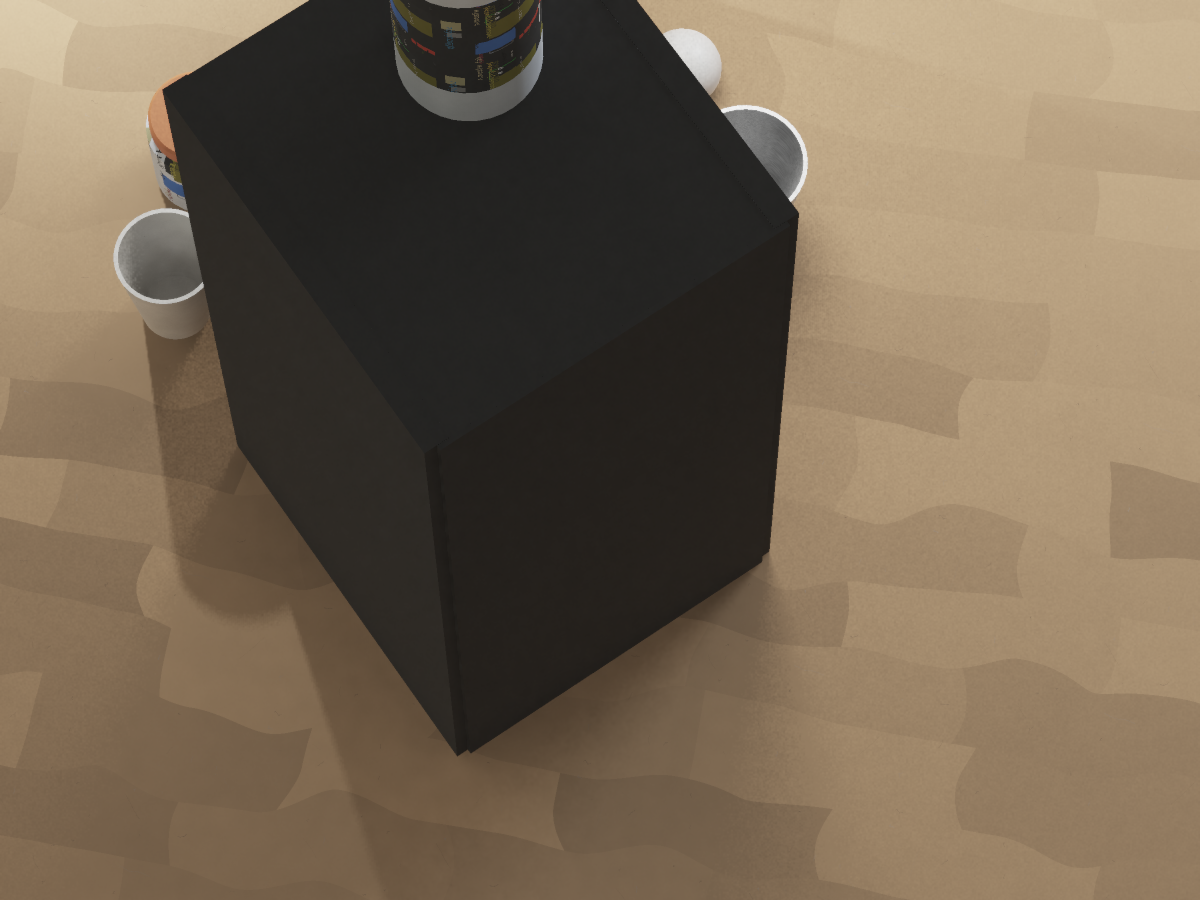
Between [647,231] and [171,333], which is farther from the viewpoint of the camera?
[171,333]

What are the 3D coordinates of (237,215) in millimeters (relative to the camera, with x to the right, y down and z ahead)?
(-217, -140, 2917)

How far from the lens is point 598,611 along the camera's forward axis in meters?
3.291

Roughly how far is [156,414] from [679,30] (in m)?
0.468

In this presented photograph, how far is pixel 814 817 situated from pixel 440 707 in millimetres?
272

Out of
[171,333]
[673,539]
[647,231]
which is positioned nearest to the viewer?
[647,231]

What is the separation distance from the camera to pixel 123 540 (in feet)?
11.302

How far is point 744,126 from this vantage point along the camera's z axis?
3477mm

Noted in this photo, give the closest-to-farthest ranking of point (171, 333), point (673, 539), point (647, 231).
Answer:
point (647, 231)
point (673, 539)
point (171, 333)

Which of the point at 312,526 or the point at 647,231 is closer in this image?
the point at 647,231

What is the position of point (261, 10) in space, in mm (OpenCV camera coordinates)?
(-249, -323, 3587)

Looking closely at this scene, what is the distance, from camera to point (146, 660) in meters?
3.414

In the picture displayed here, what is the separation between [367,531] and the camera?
3.169 metres

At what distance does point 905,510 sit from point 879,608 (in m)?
0.076

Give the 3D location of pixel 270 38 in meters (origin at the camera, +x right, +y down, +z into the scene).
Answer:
(-0.196, -0.245, 2.910)

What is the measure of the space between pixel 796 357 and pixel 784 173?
5.22 inches

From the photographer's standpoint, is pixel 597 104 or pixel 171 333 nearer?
pixel 597 104

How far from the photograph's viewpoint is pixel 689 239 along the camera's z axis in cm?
286.4

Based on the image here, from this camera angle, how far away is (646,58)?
2.904m

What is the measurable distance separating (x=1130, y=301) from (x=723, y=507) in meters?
0.408

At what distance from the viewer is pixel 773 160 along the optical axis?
11.490ft

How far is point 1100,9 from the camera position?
358.5 centimetres

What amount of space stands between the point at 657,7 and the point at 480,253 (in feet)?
2.504
